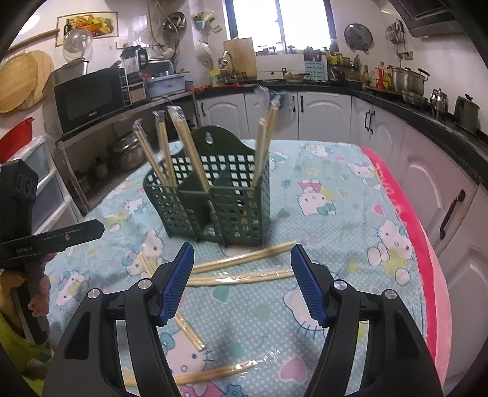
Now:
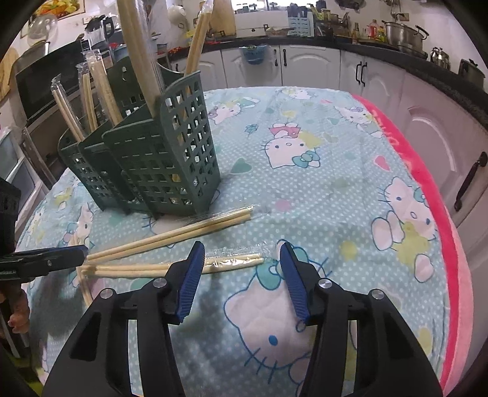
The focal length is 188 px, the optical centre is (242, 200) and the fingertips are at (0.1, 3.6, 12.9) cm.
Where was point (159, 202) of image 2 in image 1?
[233, 236]
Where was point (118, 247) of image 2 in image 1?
[199, 265]
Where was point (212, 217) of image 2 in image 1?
[270, 246]
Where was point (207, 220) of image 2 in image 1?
[267, 249]
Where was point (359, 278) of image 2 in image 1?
[359, 281]
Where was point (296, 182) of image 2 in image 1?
[320, 225]
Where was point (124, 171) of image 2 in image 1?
[214, 213]
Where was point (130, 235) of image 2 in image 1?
[206, 257]
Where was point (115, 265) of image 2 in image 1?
[196, 277]
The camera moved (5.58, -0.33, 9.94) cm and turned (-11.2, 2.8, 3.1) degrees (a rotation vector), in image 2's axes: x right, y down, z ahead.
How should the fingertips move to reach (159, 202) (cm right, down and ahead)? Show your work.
Same point in image 1: (233, 236)
Lens distortion: too large to triangulate
Depth ~ 16.9 cm
Right of the camera ~ -8.0 cm
Down from the camera ~ 0.2 cm
From the fingertips = (right, down, depth) - fingertips = (-8.0, 0.2, 16.9) - (0.1, 3.6, 12.9) = (-8.1, -3.4, 4.0) cm
If I closed now, would that point be between the fingertips? no
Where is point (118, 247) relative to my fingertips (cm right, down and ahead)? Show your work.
Same point in image 1: (199, 265)
Lens distortion: too large to triangulate
Depth ~ 15.3 cm
Right of the camera ~ -12.4 cm
Down from the camera ~ 4.6 cm
From the fingertips = (right, down, depth) - fingertips = (-12.4, 4.6, 15.3) - (0.1, 3.6, 12.9) = (-12.5, 1.0, 2.4) cm
If I closed now, would that point be between the fingertips? no
